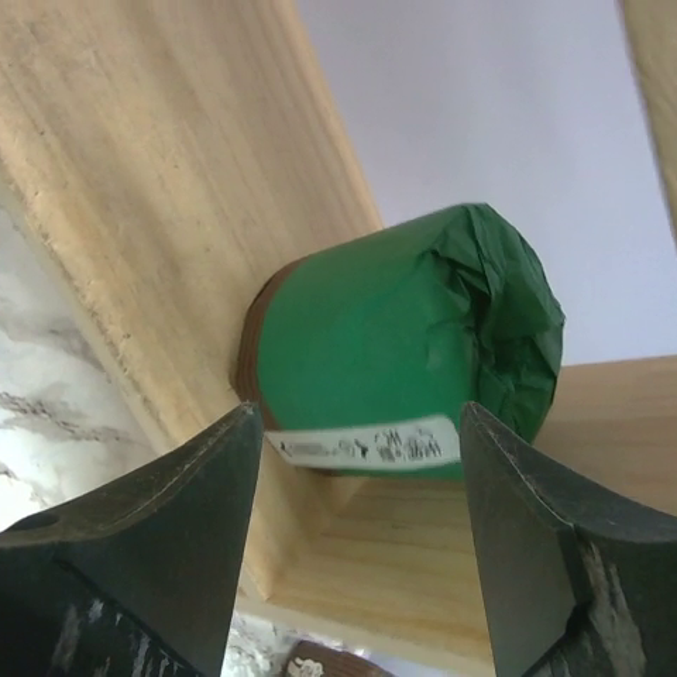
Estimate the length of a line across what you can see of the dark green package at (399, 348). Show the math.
Actual size ≈ 10.2 cm
Opposite edges: (361, 239), (443, 475)
Size in pixels = √((443 − 361)² + (475 − 239)²) = 250 px
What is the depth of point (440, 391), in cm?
19.7
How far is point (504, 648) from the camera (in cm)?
9.8
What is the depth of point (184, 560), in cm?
9.1
